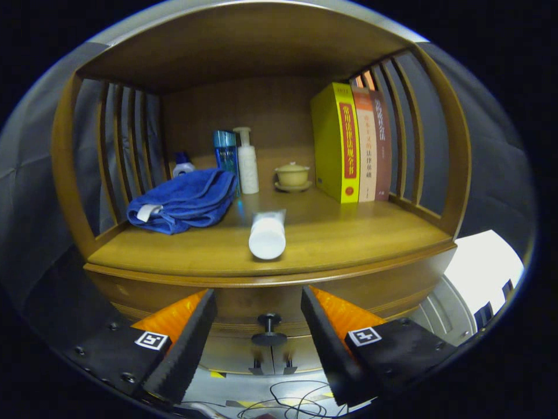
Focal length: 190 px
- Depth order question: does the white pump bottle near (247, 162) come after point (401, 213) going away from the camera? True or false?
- true
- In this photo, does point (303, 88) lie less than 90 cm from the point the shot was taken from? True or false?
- true
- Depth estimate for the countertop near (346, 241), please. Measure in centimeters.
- I'd estimate 22.3 cm.
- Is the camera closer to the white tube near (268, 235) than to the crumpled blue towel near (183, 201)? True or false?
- true
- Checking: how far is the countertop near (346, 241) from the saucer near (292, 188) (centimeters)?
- About 26.4 cm apart.
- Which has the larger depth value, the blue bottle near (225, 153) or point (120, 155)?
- The blue bottle near (225, 153), I'd say.
